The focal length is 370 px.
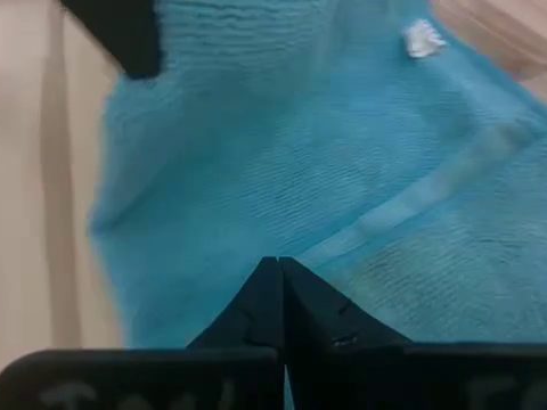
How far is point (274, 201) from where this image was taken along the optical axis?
5.55 inches

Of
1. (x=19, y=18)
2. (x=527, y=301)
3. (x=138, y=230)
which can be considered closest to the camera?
(x=527, y=301)

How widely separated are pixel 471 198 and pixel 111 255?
138mm

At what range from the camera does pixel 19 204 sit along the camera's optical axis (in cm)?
16.5

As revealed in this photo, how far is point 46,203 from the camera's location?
165 mm

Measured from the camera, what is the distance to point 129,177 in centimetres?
13.9

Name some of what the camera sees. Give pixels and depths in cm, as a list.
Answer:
- cloth there (332, 228): 13.5 cm

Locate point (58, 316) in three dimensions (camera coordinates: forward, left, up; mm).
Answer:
(136, 84, -44)

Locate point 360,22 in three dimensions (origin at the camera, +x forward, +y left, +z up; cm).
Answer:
(17.9, -4.1, 8.7)

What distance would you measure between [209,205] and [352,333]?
9.1cm

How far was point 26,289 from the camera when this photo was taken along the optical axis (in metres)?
0.142

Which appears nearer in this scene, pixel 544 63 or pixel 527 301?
pixel 527 301

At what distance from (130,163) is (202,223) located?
0.036 m

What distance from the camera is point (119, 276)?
13.8 centimetres

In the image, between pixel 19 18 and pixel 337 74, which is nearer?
pixel 337 74

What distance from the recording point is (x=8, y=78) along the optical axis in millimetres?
220

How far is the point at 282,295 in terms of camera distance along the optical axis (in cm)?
7.9

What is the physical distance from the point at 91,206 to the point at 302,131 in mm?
101
